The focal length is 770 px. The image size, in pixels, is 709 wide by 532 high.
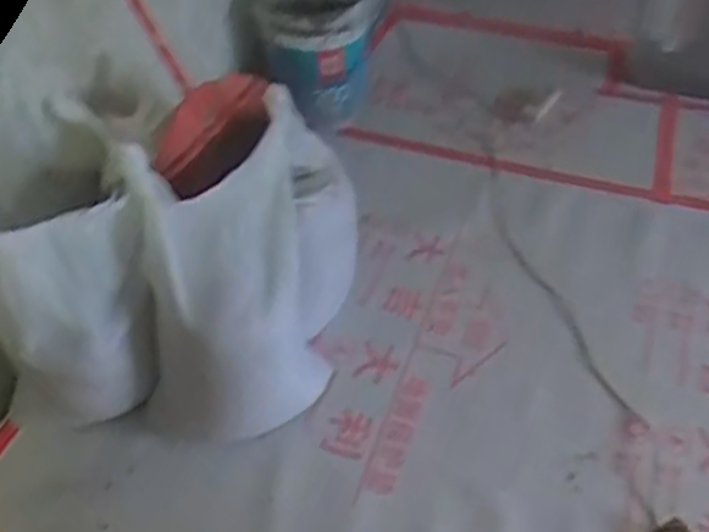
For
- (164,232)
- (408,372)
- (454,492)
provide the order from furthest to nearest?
(408,372) > (454,492) > (164,232)

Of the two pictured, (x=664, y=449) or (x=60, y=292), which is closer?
(x=60, y=292)

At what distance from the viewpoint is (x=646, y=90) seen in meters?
1.753

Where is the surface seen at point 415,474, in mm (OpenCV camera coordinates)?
(117, 398, 1468)

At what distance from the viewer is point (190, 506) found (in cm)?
147.0

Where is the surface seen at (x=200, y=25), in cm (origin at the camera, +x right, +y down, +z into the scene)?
(-39.0, -61.2, 197.6)

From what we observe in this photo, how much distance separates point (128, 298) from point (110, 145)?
0.345 meters

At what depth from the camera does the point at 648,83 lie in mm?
1713

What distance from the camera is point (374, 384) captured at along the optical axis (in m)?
1.603

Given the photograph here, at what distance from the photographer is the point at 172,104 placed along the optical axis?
1.605m

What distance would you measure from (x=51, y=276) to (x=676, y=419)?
3.924 feet

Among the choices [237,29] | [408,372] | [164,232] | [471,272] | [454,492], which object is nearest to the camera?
[164,232]

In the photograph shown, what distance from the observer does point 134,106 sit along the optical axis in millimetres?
1561

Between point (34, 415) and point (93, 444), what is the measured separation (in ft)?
0.388

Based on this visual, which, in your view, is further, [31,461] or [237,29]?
[237,29]

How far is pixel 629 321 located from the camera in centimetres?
164.6

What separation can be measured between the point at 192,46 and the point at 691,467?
5.088ft

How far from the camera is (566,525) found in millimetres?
1384

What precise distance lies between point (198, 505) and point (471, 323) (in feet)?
2.152

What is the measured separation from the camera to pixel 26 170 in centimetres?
140.9

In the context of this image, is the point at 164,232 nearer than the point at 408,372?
Yes

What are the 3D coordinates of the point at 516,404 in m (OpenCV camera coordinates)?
(0.327, 0.279, 1.533)

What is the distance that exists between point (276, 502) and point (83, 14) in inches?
38.43
